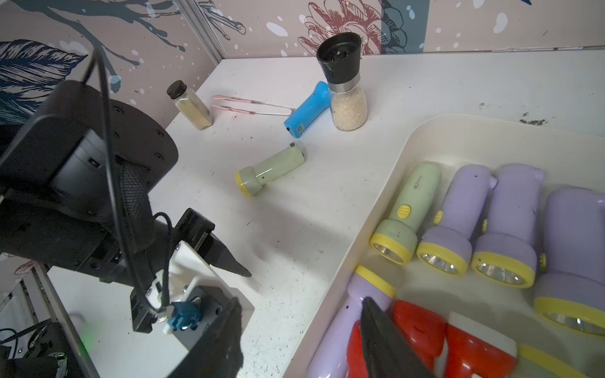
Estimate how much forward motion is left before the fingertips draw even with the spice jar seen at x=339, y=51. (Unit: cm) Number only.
28.8

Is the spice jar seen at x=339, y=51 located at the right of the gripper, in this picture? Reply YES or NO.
YES

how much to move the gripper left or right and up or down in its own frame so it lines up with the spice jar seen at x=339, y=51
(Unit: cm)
5.2 right / 11.3 up

